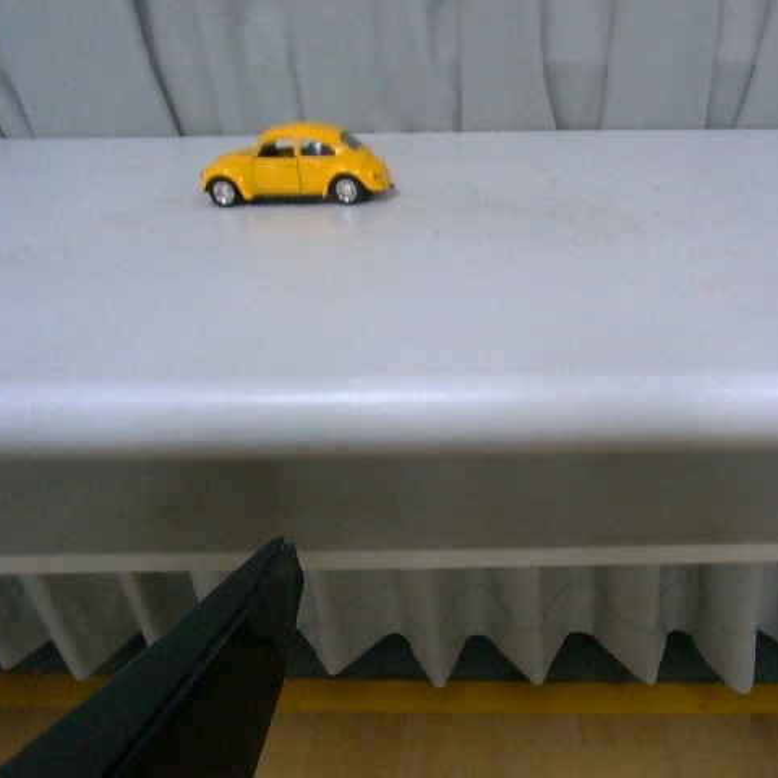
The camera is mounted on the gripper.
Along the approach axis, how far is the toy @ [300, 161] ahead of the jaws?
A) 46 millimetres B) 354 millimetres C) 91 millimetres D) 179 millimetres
B) 354 millimetres
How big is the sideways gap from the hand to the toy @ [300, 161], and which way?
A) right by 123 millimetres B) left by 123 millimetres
B) left by 123 millimetres
